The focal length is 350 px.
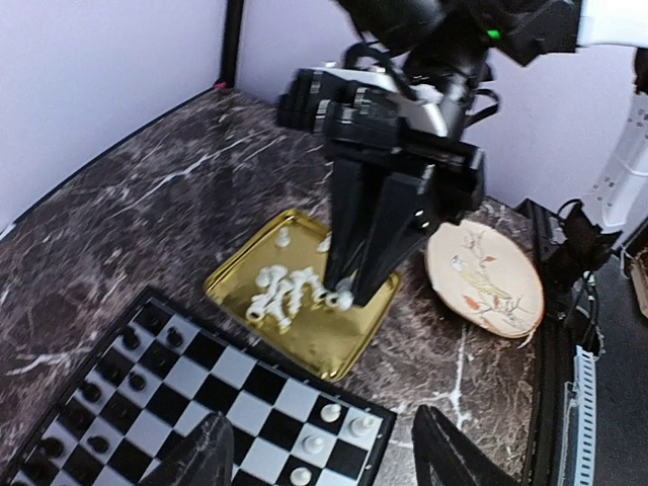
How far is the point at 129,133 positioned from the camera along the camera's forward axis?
0.55 metres

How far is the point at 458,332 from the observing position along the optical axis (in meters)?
0.39

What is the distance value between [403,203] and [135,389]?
0.27 m

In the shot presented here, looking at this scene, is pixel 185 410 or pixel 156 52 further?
pixel 156 52

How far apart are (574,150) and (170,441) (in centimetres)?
77.7

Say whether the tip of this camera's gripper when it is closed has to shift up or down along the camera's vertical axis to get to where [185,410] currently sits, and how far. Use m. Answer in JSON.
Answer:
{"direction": "down", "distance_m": 0.089}

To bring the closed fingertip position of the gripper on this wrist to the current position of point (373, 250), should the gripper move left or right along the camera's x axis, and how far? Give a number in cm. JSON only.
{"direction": "right", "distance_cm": 2.8}

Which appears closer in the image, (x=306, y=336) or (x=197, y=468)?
(x=197, y=468)

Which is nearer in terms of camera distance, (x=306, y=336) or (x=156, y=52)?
(x=306, y=336)

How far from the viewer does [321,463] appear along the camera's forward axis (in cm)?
25.4

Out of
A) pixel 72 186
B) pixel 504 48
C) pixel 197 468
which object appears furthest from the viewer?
pixel 72 186

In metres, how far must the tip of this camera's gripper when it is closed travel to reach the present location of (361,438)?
0.22

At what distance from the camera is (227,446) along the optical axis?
0.07 metres

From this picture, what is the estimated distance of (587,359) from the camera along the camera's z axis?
1.273ft

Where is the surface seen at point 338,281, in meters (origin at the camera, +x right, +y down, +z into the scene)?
(0.013, 0.022, 0.200)

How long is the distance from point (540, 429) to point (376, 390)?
0.724ft

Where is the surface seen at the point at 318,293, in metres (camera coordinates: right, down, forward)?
(0.003, 0.052, 0.371)

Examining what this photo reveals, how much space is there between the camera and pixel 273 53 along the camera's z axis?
671 mm

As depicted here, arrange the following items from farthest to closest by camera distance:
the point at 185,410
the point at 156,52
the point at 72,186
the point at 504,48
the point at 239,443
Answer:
the point at 156,52, the point at 72,186, the point at 185,410, the point at 504,48, the point at 239,443

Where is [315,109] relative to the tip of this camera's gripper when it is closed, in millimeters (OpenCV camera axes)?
(-2, -100, 22)

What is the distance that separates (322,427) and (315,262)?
0.20 meters

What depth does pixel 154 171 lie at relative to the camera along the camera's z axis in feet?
1.55

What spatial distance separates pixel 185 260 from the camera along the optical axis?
38.4 cm

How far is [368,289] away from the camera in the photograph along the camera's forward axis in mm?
194

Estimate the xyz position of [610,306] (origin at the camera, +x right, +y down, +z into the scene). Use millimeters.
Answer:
(542, 114, 472)

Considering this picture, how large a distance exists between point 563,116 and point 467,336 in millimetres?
465

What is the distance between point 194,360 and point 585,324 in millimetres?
565
